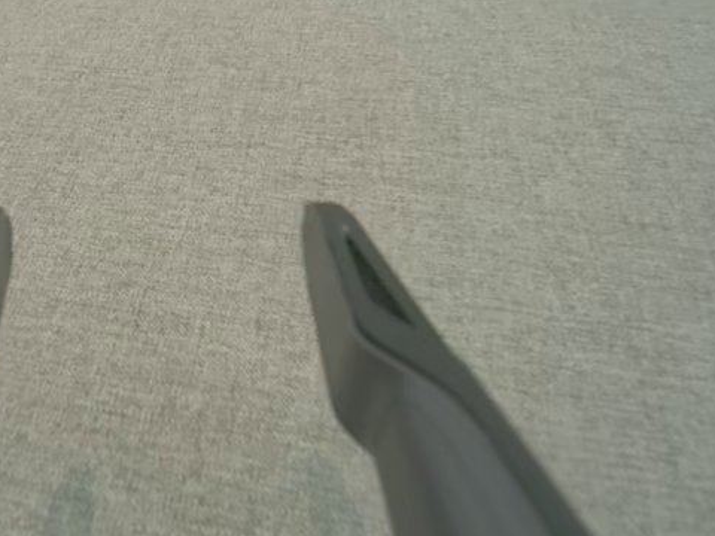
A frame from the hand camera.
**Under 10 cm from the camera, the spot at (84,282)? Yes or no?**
No.

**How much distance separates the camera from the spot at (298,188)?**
20.1 cm.

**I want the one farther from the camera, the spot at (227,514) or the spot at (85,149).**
The spot at (85,149).

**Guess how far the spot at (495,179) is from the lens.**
21.2 cm.

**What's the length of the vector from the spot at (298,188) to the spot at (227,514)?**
8.8 cm.

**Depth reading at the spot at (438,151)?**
21.8 cm.

